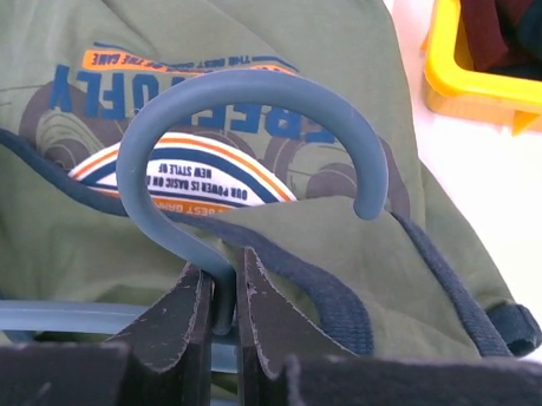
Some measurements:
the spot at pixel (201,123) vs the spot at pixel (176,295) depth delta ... 0.154m
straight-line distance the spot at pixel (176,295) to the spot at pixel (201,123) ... 0.168m
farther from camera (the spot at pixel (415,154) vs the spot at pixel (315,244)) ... the spot at pixel (415,154)
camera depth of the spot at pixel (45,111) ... 0.273m
